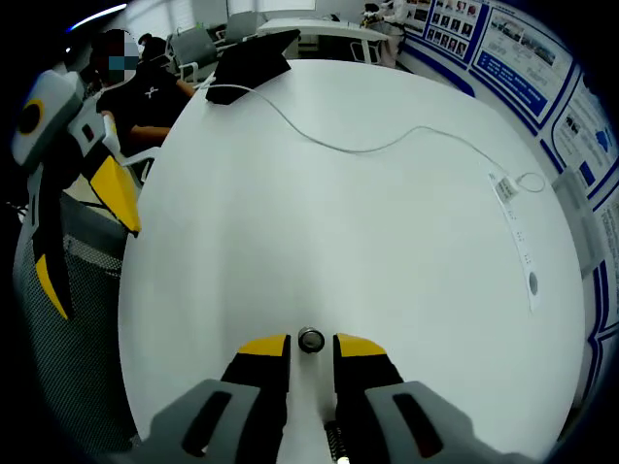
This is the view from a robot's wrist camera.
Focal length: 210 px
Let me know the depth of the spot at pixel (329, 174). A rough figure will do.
9 inches
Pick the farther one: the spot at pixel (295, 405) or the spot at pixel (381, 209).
The spot at pixel (381, 209)
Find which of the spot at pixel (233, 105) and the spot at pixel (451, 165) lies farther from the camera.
The spot at pixel (233, 105)
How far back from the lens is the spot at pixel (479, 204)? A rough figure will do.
9 inches
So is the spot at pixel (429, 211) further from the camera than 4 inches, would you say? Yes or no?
Yes
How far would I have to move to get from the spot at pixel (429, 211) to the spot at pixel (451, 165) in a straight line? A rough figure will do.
5 inches
